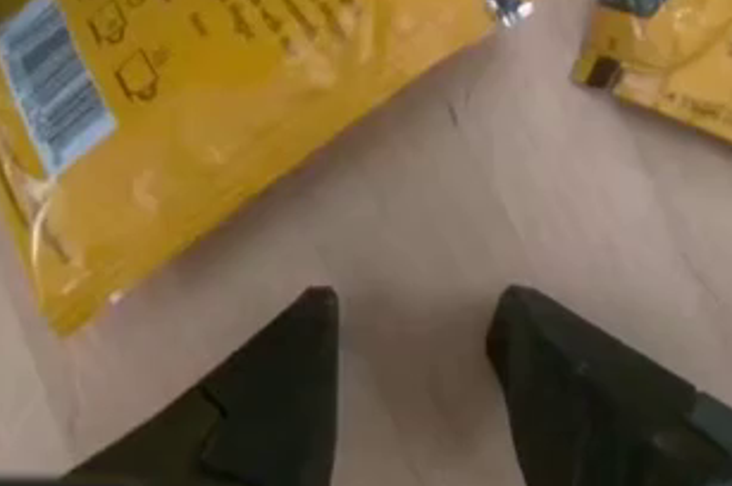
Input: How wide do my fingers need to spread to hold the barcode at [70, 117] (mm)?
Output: 11
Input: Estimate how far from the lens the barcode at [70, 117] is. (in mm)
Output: 105
